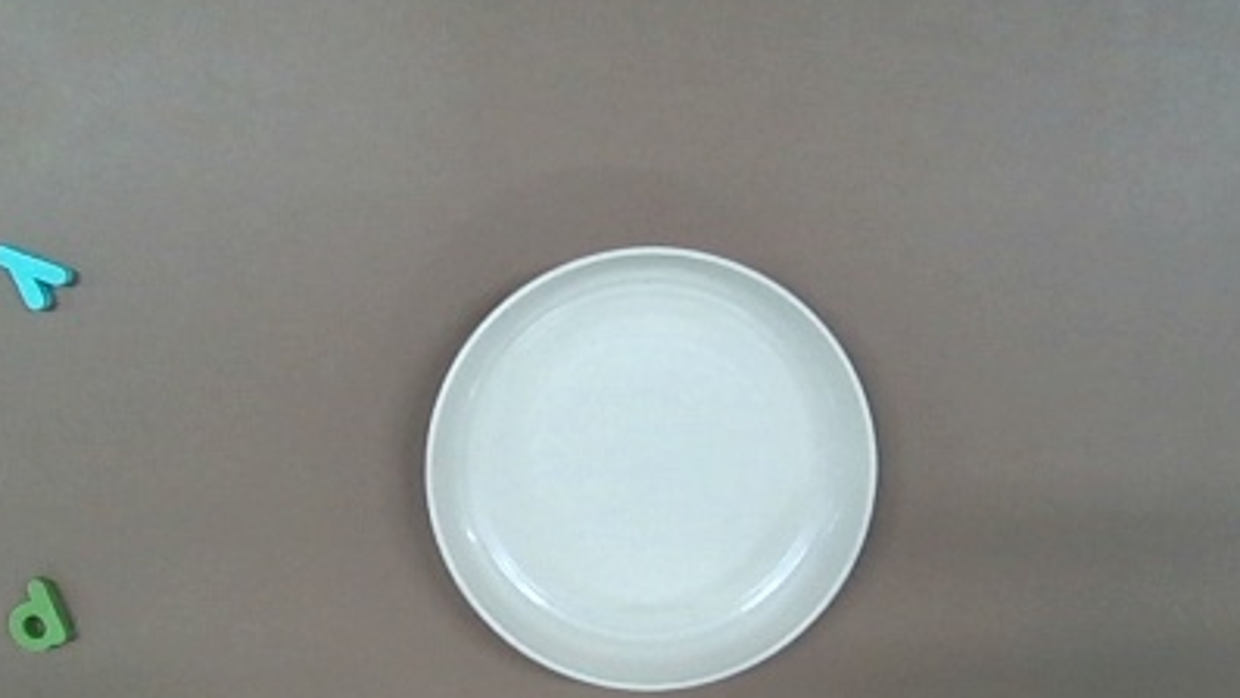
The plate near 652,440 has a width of 8 inches.
